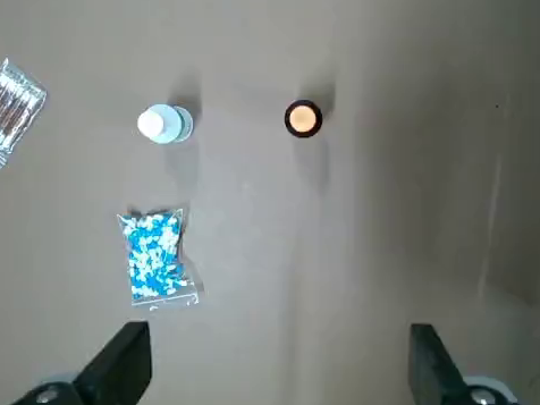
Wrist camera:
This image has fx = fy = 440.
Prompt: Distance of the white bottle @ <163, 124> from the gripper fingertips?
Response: Roughly 39.7 centimetres.

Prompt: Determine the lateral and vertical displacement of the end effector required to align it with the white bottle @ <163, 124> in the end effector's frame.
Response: 16.0 centimetres to the left, then 7.9 centimetres up.

